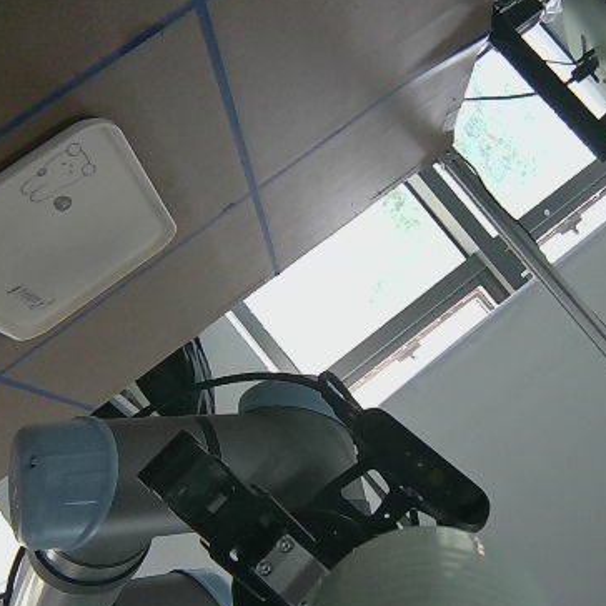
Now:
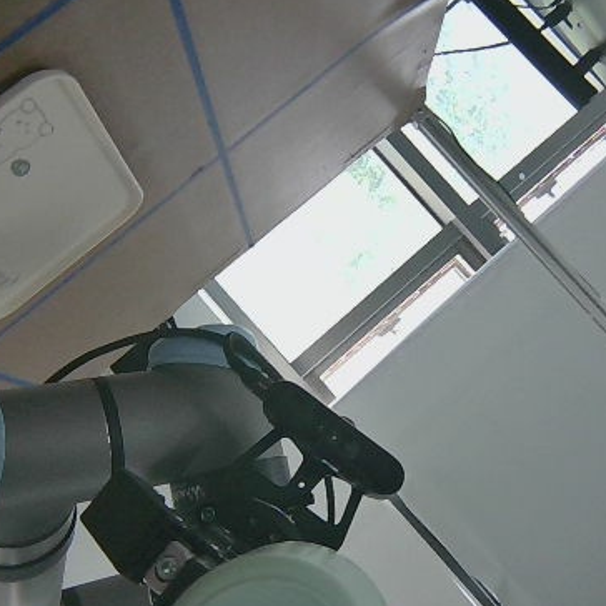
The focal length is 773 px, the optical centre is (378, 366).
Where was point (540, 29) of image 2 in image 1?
[566, 82]
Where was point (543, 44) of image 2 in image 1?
[569, 97]
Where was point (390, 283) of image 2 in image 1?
[412, 310]
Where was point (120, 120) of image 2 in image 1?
[158, 161]
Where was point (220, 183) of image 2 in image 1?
[250, 217]
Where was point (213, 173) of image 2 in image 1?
[244, 209]
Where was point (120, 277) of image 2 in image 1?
[149, 301]
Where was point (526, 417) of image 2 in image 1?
[540, 451]
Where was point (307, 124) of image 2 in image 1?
[336, 164]
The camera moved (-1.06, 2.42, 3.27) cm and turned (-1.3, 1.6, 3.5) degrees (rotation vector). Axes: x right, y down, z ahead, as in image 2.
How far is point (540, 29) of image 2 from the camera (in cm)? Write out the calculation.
Match in image 1: (566, 82)
Lens distortion: small
Without the rotation = (566, 82) rotated by (1.3, -1.6, -3.5) degrees = (527, 53)
Shift in y = 53 − 29 = 24 px
Pixels from centre = 53 − 366 = -313 px
Depth = (focal length × move down − pixels from centre × move ahead) / shift = (773 × 2.42 − (-313) × 3.27) / 24 = (1870.66 − (-1023.51)) / 24 = 2894.17 / 24 = 120.6 cm
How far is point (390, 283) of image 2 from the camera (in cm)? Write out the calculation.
Match in image 1: (412, 310)
Lens distortion: small
Without the rotation = (412, 310) rotated by (1.3, -1.6, -3.5) degrees = (386, 291)
Shift in y = 291 − 283 = 8 px, too small to triangulate
Depth by eye ≈ 281.8 cm
